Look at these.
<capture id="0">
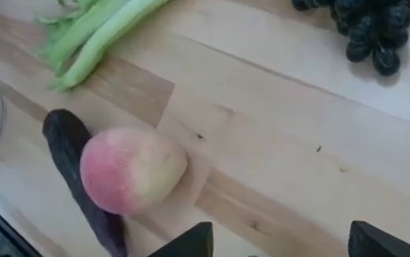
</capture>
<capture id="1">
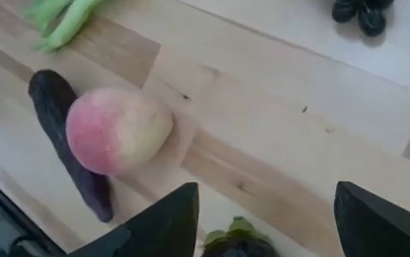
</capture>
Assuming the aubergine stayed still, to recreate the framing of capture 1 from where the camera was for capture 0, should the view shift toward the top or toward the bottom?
toward the bottom
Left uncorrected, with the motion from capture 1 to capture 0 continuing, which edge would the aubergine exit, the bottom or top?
bottom
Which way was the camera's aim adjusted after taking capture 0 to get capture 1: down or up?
down
